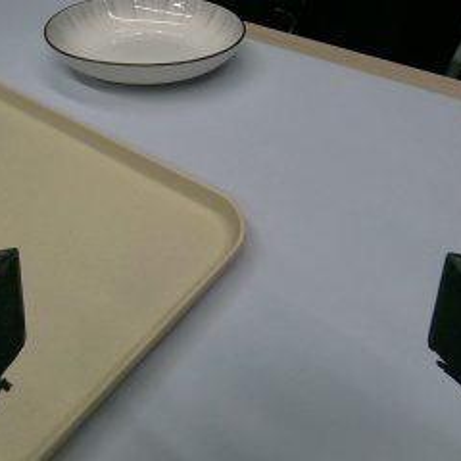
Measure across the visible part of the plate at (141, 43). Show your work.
Physical size ~ 16.8 cm
Edges: (48, 42), (239, 42)
Apparent size = 239 - 48 = 191 px
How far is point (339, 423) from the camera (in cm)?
16.8
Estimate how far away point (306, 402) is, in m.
0.174
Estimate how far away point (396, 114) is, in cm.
33.5
